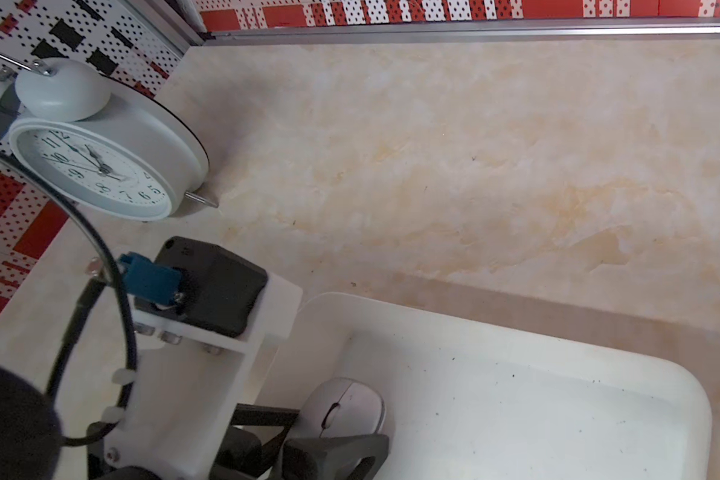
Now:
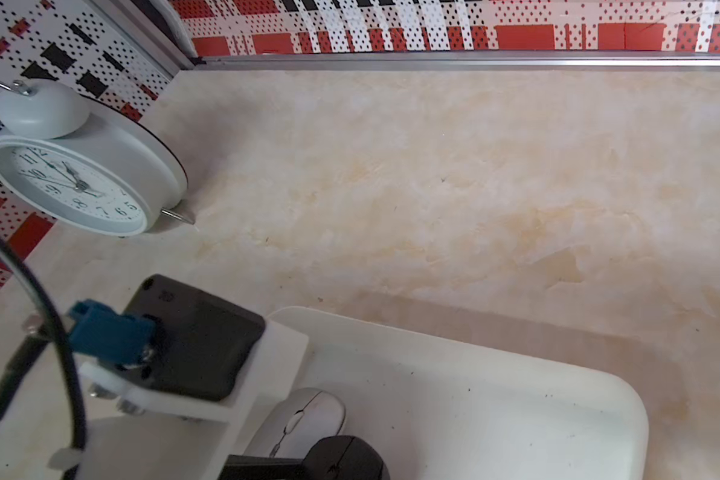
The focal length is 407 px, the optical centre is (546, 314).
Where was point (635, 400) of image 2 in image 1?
[693, 387]
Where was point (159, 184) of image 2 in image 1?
[182, 166]
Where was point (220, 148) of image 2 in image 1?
[238, 128]
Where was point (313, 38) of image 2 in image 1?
[327, 10]
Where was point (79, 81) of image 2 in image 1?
[89, 60]
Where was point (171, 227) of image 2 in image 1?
[194, 210]
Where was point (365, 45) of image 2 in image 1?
[382, 16]
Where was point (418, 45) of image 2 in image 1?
[437, 15]
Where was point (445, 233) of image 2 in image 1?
[479, 214]
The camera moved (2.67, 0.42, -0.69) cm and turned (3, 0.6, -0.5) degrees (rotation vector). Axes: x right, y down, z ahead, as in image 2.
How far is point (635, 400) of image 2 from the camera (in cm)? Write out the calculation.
In image 1: (693, 387)
Lens distortion: small
With the camera's turn undone = (693, 387) rotated by (-3, -0.6, 0.5) degrees = (689, 410)
Disparity in x = 689 - 635 = 54 px
Pixels from centre = 689 - 546 = 143 px
Depth = (focal length * move right - pixels from centre * move ahead) / disparity = (407 * 2.67 - 143 * (-0.69)) / 54 = (1086.69 - (-98.67)) / 54 = 1185.36 / 54 = 22.0 cm
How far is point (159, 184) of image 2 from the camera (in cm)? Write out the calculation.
In image 1: (182, 166)
Lens distortion: small, but non-square pixels can throw off triangulation
Depth ≈ 38.1 cm
